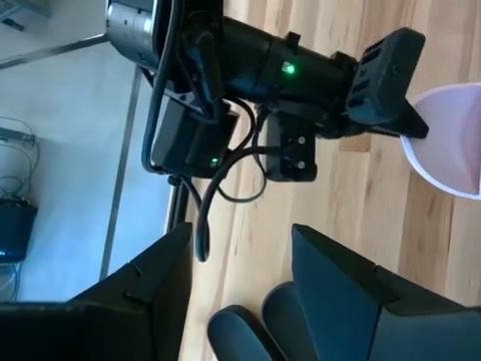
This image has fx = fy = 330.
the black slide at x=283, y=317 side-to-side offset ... Right by 0.068 m
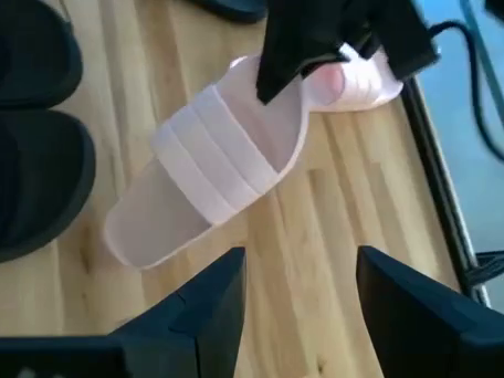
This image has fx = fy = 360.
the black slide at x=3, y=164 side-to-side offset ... Left by 0.185 m
